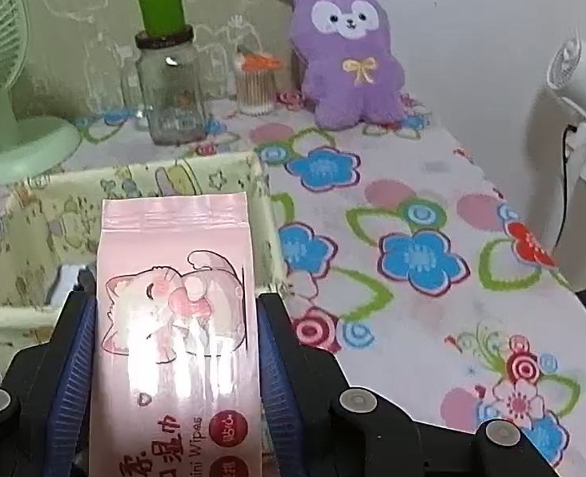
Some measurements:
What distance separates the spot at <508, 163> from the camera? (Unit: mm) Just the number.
882
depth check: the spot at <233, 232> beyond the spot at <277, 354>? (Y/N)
Y.
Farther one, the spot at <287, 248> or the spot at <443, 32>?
spot at <443, 32>
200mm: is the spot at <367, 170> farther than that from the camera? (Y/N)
Y.
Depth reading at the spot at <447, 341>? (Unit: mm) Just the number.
344
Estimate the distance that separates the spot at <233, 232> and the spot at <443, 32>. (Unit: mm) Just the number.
712
